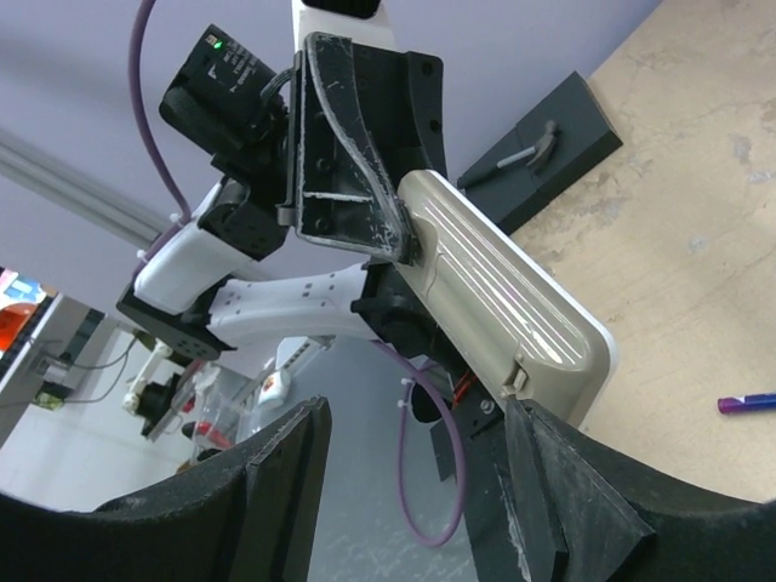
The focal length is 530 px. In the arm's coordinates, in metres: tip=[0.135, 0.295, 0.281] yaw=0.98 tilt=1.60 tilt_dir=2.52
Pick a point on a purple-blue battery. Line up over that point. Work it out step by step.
Purple-blue battery: at (772, 400)
Where the gripper would land: right of the image
Offset right in the image ≈ 0.039 m, ignoring height (the point only appears left of the landing spot because of the viewpoint)
Offset up in the image ≈ 0.097 m
Image right, in the arm's axes = (cos(yaw), sin(yaw)) = (cos(0.98), sin(0.98)) = (0.557, 0.830)
Image up, in the arm's axes = (-sin(yaw), cos(yaw)) = (-0.830, 0.557)
Move = offset right × image right + offset up × image up = 0.039 × (0.557, 0.830) + 0.097 × (-0.830, 0.557) = (-0.059, 0.086) m
New position = tip + move = (0.135, 0.295) + (-0.059, 0.086) = (0.076, 0.381) m
Length of the move = √((-0.059)² + 0.086²) = 0.104 m
Lined up before moving (within 0.02 m)? 0.104 ≥ 0.02, so no
